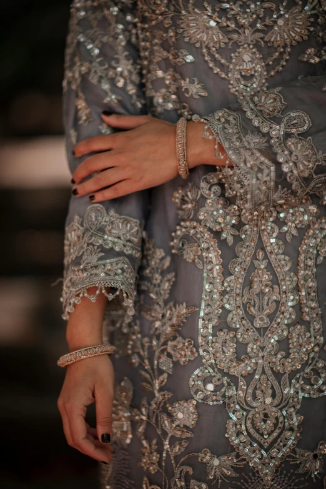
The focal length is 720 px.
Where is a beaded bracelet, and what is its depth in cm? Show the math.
Location: (182, 148)
Endpoints: (180, 117), (183, 178)
Apparent size = sqrt((183 - 180)**2 + (178 - 117)**2) = 61 px
Real size ~ 6.3 cm
Distance from the camera = focal length * real size / apparent size = 720 * 6.3 / 61 = 74.4 cm
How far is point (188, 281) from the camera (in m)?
0.754
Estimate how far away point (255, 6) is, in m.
0.765
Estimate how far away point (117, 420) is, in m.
0.808
